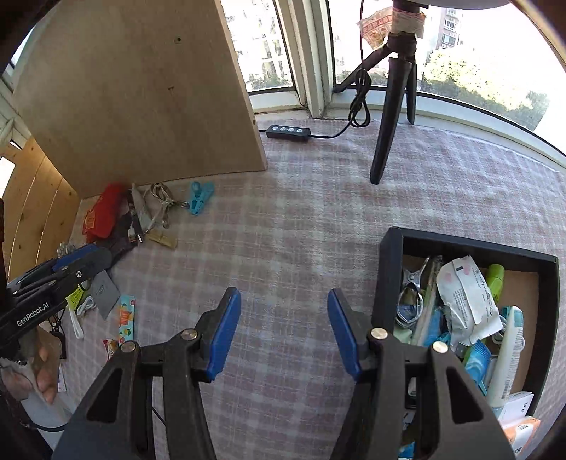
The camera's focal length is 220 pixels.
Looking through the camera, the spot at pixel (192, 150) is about 0.262 meters away.
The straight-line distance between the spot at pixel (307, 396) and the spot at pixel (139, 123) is 0.391 meters.
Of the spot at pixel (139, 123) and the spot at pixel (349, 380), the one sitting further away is the spot at pixel (139, 123).
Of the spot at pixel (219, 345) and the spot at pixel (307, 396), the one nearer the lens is the spot at pixel (219, 345).
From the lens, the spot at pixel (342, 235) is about 0.235 meters away.
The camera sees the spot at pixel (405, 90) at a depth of 0.204 meters.
